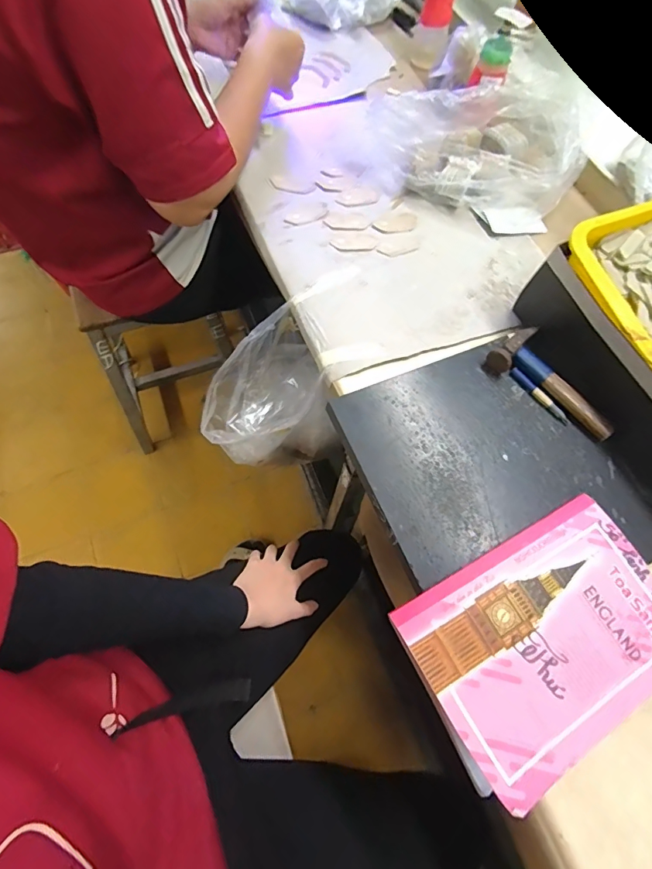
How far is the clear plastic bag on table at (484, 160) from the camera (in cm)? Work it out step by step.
Edges: (361, 131), (586, 159)
Physical size across the view ≈ 35.6 cm
Apparent size = sqrt((586 - 361)^2 + (159 - 131)^2) = 227 px
Focal length ≈ 440 px
Depth = focal length * physical size / apparent size = 440 * 35.6 / 227 = 69.0 cm
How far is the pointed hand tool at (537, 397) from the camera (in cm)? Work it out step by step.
Edges: (511, 369), (567, 423)
Physical size across the view ≈ 9.3 cm
Apparent size = sqrt((567 - 511)^2 + (423 - 369)^2) = 78 px
Depth = focal length * physical size / apparent size = 440 * 9.3 / 78 = 52.5 cm
